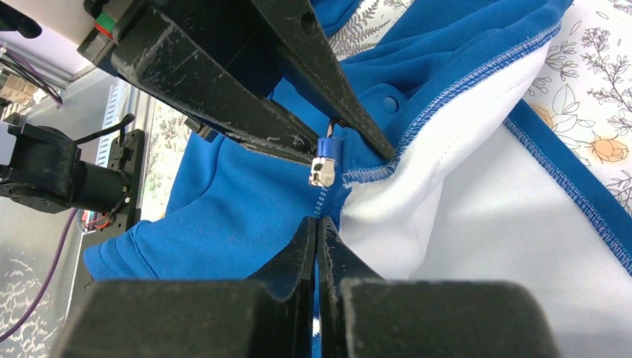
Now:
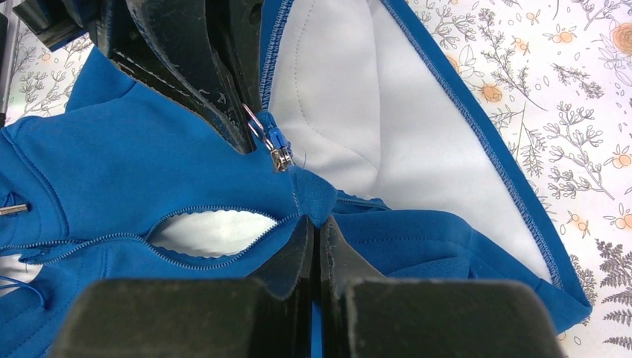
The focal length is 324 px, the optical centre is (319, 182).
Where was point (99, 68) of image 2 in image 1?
[186, 171]
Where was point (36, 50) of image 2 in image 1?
[159, 155]
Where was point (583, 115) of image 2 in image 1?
out of view
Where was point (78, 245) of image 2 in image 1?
hidden
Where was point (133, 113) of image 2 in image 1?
[206, 214]
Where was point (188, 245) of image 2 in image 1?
hidden
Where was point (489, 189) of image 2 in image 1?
[612, 295]
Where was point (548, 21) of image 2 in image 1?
out of view
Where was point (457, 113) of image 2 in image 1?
[553, 183]
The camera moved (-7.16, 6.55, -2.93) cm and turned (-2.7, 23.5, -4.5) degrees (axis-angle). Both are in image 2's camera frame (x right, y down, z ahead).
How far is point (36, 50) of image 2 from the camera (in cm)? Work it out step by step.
Match in image 1: (159, 155)
Lens distortion: small
With the camera's turn undone = (159, 155) rotated by (2.7, -23.5, 4.5) degrees = (-61, 102)
Parallax in x = -61 - 36 = -97 px
Pixels from centre = -61 - 319 = -380 px
Depth = (focal length * move right - pixels from centre * move ahead) / parallax = (324 * (-7.16) - (-380) * (-2.93)) / (-97) = (-2319.84 - 1113.4) / (-97) = -3433.24 / (-97) = 35.4 cm
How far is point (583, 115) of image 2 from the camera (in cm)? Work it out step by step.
Match in image 1: out of view, so can't triangulate
Estimated depth ≈ 31.1 cm
